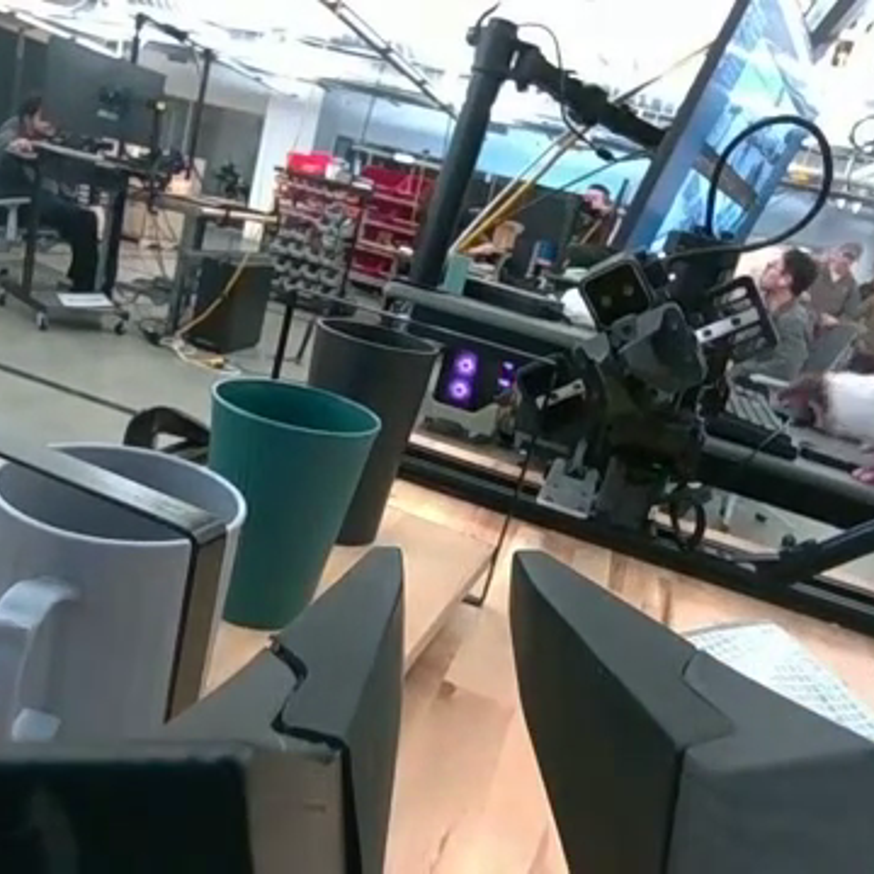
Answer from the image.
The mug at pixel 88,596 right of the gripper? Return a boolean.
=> False
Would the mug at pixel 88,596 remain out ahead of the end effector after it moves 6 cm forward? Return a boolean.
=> True
